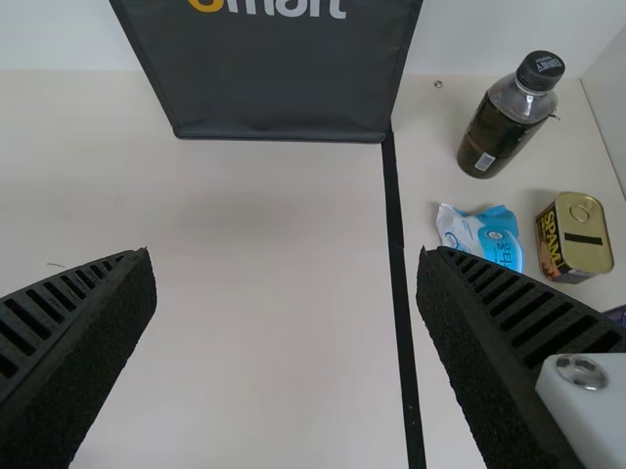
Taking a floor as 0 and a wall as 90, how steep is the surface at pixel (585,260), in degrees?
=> 2
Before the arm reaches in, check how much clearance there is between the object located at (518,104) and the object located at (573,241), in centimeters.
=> 7
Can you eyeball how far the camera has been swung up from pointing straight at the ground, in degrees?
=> 26
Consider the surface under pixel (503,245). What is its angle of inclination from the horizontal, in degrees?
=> 15
